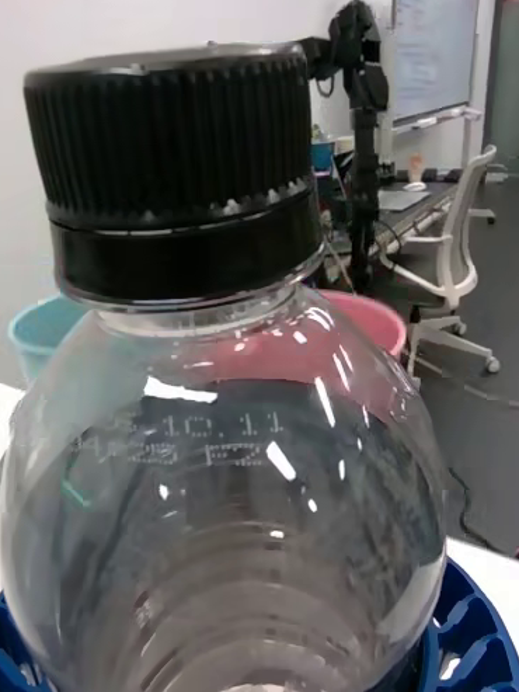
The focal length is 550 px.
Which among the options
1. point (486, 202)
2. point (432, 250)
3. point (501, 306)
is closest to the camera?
point (432, 250)

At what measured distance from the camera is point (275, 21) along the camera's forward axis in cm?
246.5

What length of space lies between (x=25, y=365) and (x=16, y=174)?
1.353 m

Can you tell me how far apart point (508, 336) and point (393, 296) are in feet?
2.634

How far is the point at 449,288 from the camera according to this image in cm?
223.4

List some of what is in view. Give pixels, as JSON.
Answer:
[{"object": "bottle", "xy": [226, 468]}]

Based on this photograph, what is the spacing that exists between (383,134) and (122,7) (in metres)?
1.744

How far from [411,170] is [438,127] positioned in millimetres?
1689

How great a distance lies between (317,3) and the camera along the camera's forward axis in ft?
8.934

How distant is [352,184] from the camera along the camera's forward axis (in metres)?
0.874

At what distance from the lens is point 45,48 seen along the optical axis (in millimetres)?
1566

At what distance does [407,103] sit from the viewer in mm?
3336

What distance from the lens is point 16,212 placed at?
158.3 centimetres

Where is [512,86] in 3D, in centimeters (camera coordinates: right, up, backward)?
(270.2, 277.6, -602.8)

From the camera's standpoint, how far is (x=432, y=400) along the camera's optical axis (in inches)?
88.87

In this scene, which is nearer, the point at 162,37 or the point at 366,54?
the point at 366,54

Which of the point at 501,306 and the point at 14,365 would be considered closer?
the point at 14,365

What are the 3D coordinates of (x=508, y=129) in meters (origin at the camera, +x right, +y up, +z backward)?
(2.737, 2.380, -6.205)
